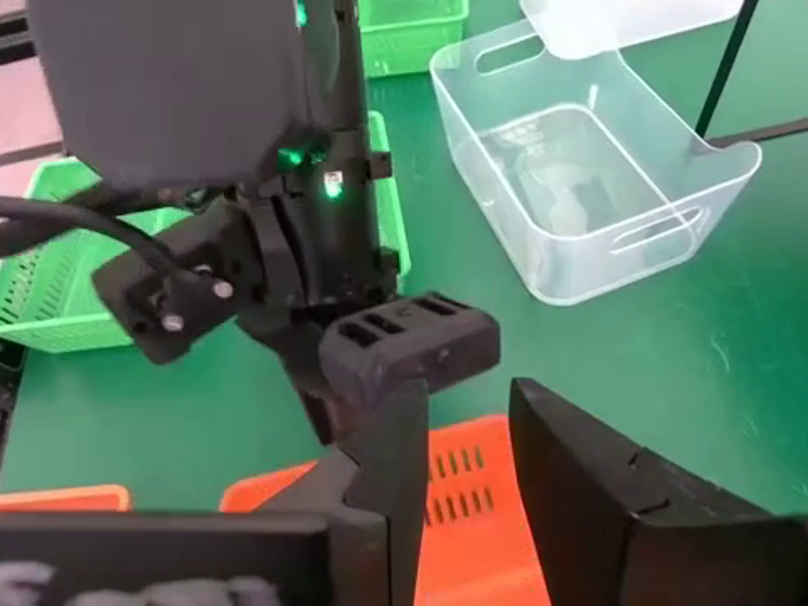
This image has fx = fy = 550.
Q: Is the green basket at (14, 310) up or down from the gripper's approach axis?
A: Down.
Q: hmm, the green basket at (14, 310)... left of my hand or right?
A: Left.
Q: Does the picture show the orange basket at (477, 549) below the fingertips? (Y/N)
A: Y.
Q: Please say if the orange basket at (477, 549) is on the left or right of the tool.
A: Right.
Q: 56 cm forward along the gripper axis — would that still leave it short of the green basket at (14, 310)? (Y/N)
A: N.
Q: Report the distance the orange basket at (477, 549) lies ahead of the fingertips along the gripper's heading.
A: 11.8 cm.
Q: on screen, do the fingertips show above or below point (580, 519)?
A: Above.
